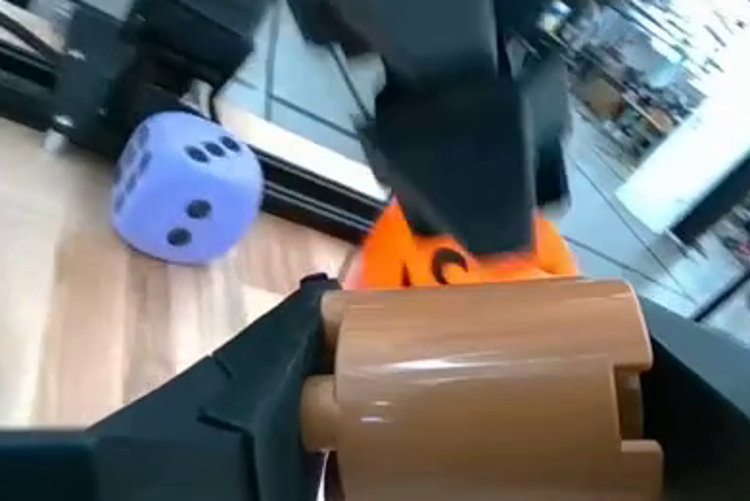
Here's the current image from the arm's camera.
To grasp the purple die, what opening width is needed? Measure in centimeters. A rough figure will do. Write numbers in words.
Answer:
ten centimetres
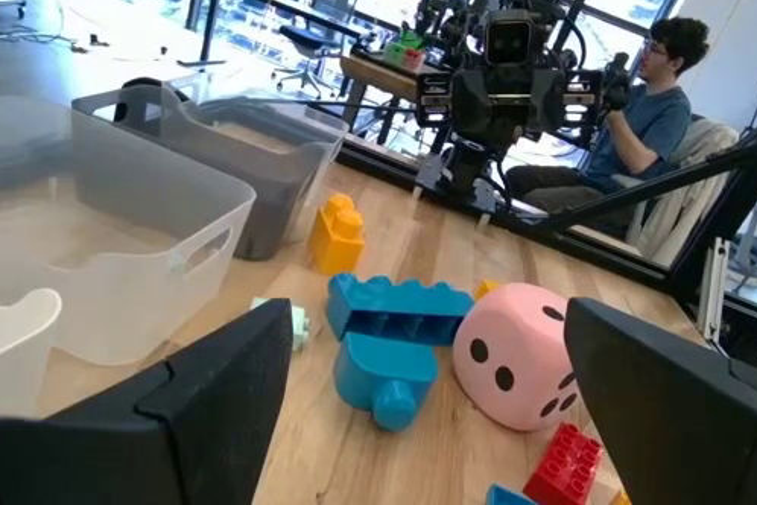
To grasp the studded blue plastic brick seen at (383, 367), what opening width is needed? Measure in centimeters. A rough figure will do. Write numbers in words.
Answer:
six centimetres
